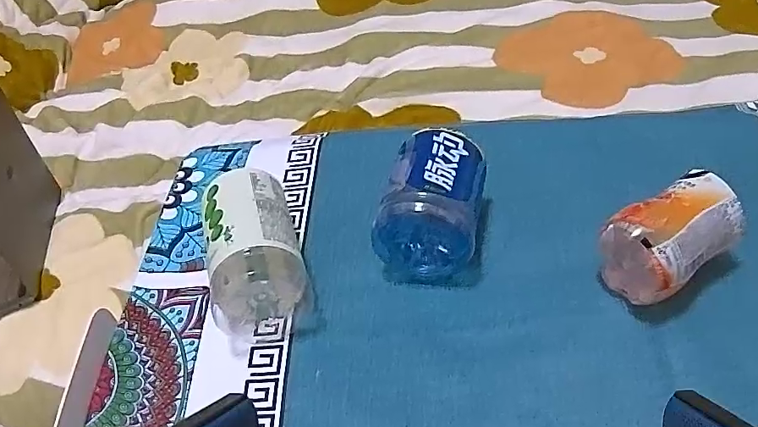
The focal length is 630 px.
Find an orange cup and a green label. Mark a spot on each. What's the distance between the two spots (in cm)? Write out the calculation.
Orange cup: at (672, 235), depth ≈ 34.6 cm
Green label: at (254, 235), depth ≈ 36.1 cm
Gap in the image plane ≈ 24.3 cm
Depth gap = 36.1 − 34.6 = 1.5 cm
Total distance = √(gap in the image plane² + depth gap²) = √(24.3² + 1.5²) = 24.3 cm
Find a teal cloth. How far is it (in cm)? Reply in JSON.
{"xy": [491, 387], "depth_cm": 35.1}
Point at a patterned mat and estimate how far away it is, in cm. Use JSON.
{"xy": [169, 336], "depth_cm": 38.6}
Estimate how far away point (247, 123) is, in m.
0.878
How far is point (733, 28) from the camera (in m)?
0.929
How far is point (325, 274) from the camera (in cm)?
41.7
